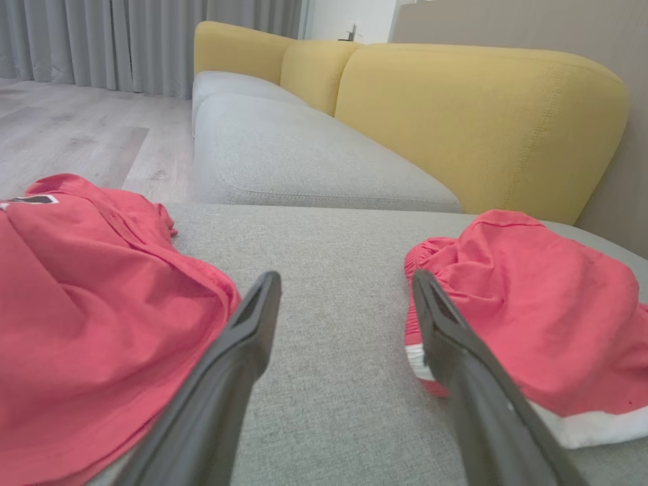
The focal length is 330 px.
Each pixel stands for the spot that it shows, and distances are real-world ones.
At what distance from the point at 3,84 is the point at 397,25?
289.6 cm

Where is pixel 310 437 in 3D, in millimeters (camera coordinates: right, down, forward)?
(-7, 98, 162)

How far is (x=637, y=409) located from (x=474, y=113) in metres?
0.748

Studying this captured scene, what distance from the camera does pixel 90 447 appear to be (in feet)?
0.455

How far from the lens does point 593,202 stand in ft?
2.633

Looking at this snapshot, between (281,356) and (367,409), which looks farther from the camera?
(281,356)

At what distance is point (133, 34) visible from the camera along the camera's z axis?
291.4cm

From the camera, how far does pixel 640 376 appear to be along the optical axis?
0.230 meters

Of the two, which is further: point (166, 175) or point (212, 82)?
point (212, 82)

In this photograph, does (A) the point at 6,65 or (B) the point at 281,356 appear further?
(A) the point at 6,65

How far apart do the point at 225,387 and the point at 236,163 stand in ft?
2.054

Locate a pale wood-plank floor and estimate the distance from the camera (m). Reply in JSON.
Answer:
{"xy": [15, 142], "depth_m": 1.515}

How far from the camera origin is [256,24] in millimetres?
3166

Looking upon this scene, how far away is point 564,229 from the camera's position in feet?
1.965

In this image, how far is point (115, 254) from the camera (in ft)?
0.591

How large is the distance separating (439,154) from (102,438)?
92.6 cm

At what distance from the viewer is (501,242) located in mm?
269

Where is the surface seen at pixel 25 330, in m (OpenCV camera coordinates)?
(-0.132, 0.039, 0.147)
